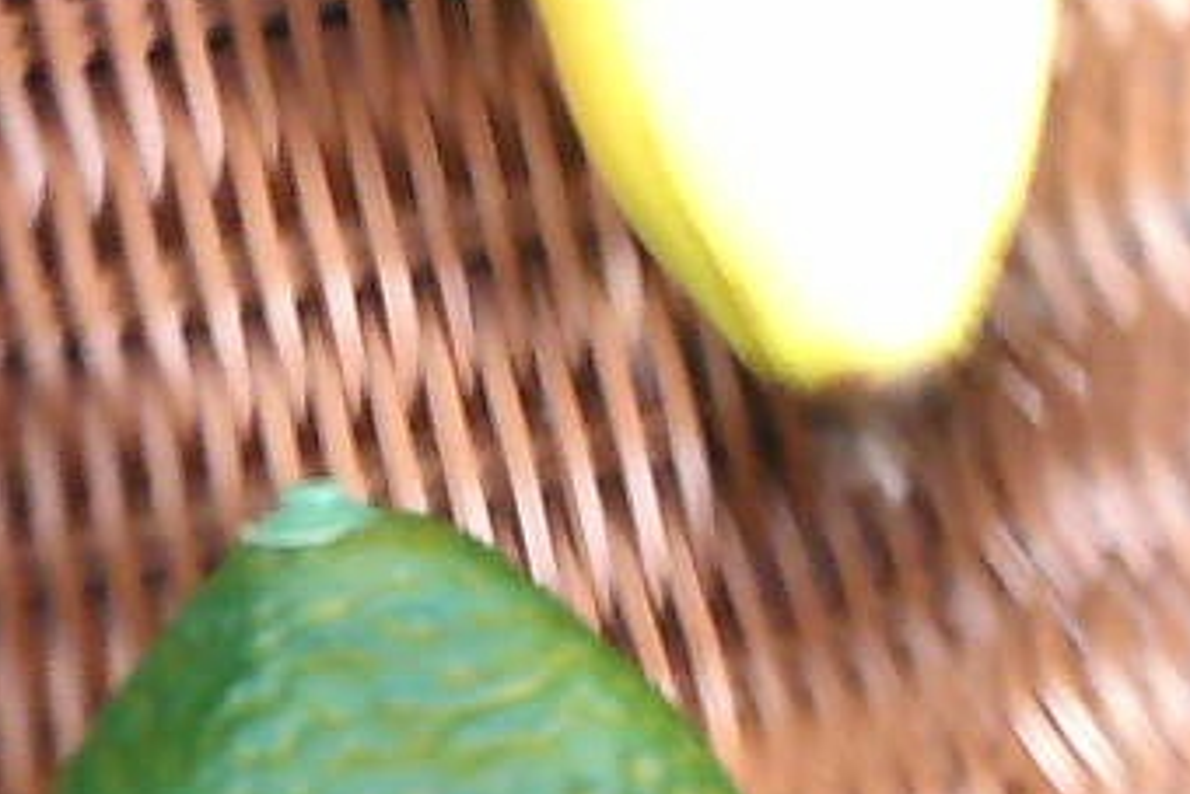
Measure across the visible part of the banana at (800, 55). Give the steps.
Physical size ~ 3.9 cm
Edge pixels: (554, 55), (1055, 55)
Apparent size = 1055 - 554 = 501 px
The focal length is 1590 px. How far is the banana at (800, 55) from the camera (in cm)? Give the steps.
Depth = focal length * physical size / apparent size = 1590 * 3.9 / 501 = 12.4 cm
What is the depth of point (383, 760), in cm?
9.2
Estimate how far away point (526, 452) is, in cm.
15.8
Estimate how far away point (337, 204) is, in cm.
15.4
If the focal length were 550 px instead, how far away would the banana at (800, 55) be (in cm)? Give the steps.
Depth = focal length * physical size / apparent size = 550 * 3.9 / 501 = 4.3 cm
